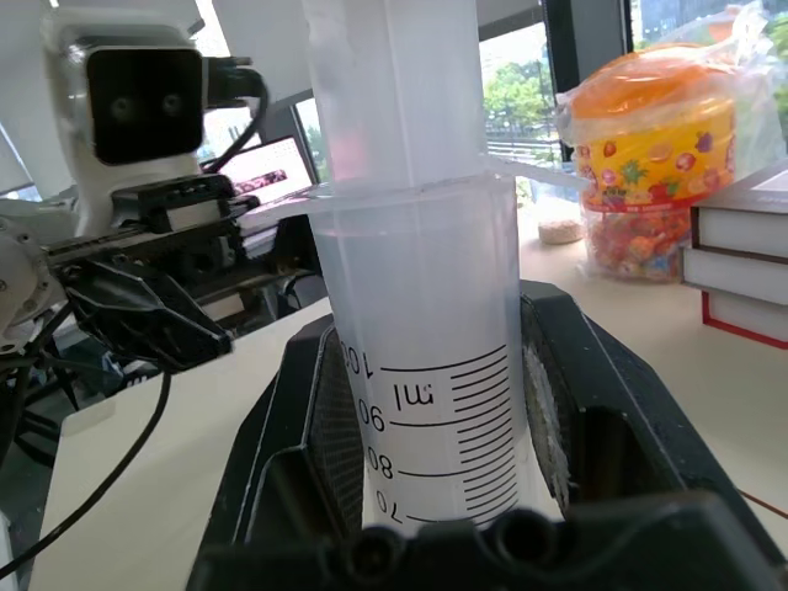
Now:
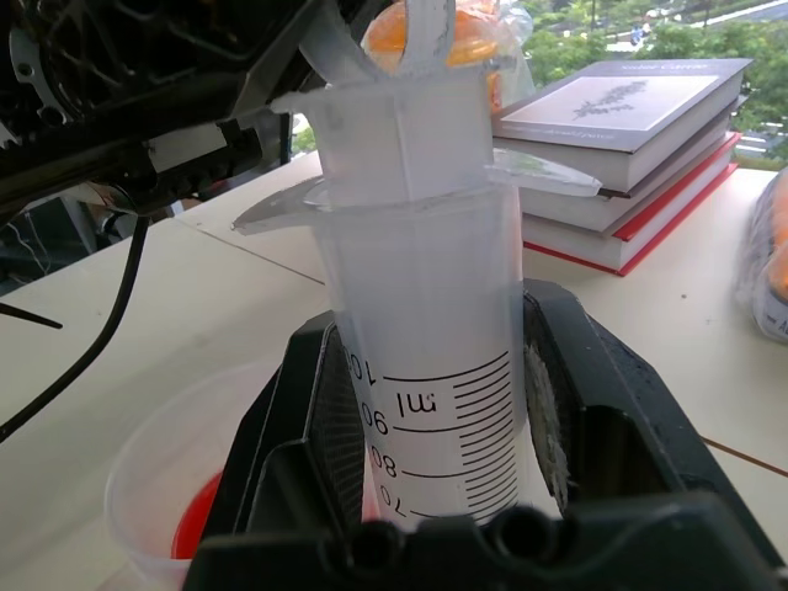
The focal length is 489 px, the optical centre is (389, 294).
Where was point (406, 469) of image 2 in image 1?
moved
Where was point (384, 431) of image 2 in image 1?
moved
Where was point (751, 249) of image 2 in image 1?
out of view
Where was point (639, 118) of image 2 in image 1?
out of view
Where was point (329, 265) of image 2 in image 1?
moved
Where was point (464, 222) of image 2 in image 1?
moved
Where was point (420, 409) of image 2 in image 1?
moved
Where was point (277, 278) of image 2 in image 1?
hidden
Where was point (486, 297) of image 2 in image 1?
moved
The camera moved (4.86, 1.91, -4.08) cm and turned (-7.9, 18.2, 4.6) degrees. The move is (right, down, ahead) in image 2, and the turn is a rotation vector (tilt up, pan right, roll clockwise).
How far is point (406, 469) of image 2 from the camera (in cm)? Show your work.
Match in image 1: it moved, so can't triangulate
Depth by eye ≈ 8.8 cm
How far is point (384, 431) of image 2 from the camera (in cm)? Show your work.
Match in image 1: it moved, so can't triangulate
Depth by eye ≈ 8.7 cm
